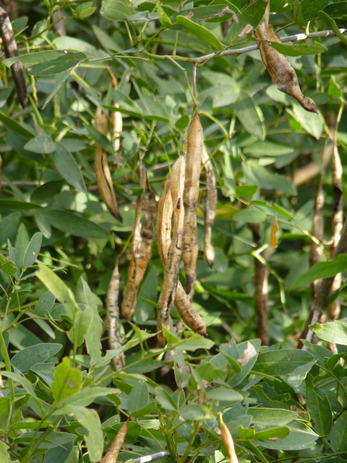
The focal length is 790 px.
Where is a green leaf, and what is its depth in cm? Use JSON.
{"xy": [94, 326], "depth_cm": 43.4}
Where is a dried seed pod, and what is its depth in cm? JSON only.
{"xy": [172, 249], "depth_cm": 48.0}
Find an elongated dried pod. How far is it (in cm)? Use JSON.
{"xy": [335, 222], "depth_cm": 64.3}
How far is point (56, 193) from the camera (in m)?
0.631
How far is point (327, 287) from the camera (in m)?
0.590
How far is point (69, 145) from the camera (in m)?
0.613
